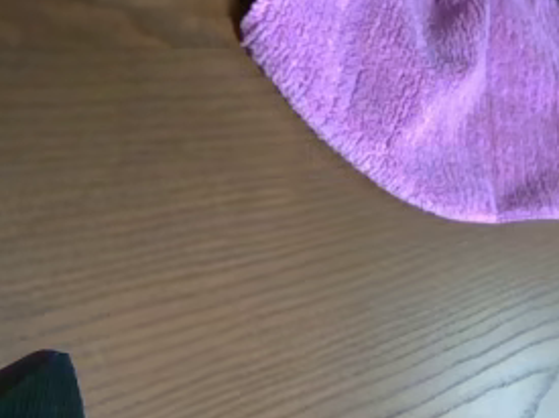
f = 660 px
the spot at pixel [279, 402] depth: 24.7 cm
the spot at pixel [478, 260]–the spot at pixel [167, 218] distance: 17.5 cm
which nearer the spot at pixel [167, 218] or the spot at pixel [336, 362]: The spot at pixel [167, 218]
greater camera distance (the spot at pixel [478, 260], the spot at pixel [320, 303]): The spot at pixel [478, 260]
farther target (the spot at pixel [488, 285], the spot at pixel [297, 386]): The spot at pixel [488, 285]
